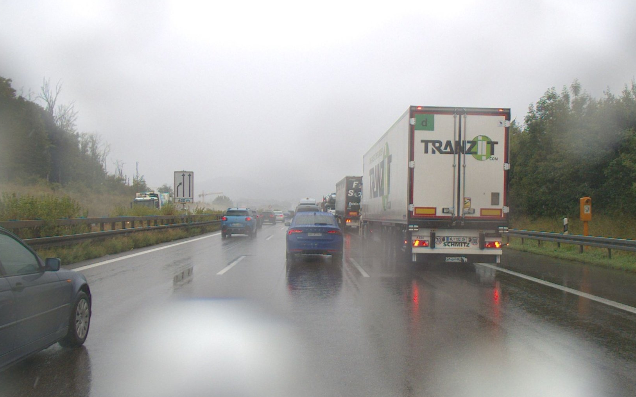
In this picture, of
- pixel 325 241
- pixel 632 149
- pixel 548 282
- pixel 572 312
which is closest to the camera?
pixel 548 282

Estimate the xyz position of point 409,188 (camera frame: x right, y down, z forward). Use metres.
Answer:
(2.34, -0.24, 16.01)

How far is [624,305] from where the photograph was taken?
417 inches

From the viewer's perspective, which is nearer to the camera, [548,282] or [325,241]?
[548,282]

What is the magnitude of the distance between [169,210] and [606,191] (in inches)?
858

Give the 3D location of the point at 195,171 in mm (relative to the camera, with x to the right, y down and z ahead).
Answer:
(-8085, -1722, 41728)

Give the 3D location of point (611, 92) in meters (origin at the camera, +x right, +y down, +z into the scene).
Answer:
(13.30, -4.57, 28.57)

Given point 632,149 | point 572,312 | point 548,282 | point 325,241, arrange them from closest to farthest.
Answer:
point 548,282 < point 572,312 < point 325,241 < point 632,149

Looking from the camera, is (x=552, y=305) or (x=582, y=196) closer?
(x=552, y=305)

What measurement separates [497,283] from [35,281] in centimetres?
3670

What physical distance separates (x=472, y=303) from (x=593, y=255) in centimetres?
1961

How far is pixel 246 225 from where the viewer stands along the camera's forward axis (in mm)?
34401

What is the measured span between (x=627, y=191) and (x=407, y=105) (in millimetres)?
15787

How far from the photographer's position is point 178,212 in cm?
3464

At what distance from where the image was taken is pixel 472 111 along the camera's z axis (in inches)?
627

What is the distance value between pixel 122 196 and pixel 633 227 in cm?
2952

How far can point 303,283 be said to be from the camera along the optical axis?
1842 centimetres

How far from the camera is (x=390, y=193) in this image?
1593 cm

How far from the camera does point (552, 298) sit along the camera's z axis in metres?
15.4

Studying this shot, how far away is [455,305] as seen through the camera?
39785mm

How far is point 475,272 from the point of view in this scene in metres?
39.5

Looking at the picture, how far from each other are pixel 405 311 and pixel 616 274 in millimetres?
6932

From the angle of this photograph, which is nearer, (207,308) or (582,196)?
(582,196)
